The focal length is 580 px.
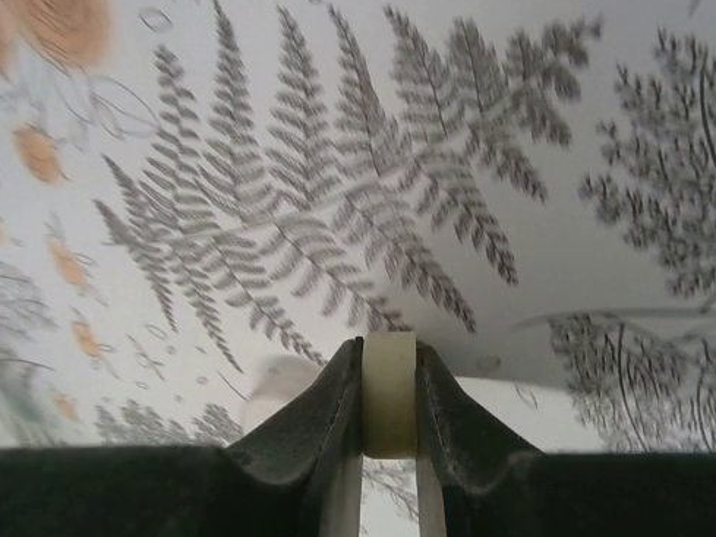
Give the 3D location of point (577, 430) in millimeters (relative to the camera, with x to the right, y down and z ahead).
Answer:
(53, 39, 135)

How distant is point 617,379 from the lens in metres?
0.123

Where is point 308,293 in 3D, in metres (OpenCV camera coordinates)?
(-0.013, 0.007, 0.159)

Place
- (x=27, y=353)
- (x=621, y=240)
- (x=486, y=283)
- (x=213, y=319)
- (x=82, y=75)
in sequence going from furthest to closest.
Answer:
(x=27, y=353), (x=213, y=319), (x=82, y=75), (x=486, y=283), (x=621, y=240)

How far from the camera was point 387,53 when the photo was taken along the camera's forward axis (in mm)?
117

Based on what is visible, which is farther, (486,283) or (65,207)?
(65,207)

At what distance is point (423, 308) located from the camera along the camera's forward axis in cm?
14.2

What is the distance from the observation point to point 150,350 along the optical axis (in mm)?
215

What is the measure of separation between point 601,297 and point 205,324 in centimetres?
12.5

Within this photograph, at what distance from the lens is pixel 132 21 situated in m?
0.147

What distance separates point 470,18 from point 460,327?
69 mm

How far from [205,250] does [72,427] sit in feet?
0.546

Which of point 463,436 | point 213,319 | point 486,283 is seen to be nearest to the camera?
point 463,436

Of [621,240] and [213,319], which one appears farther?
[213,319]

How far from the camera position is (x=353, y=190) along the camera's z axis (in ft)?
0.447

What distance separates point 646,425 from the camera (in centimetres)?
12.5

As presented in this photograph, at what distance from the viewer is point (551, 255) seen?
0.388ft

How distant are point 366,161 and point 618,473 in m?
0.105

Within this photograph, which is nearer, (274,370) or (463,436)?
(463,436)

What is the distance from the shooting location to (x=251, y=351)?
18.5cm

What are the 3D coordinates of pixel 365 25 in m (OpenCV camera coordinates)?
(0.002, -0.049, 0.116)

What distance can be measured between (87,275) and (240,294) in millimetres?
73

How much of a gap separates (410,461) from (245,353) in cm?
6.2
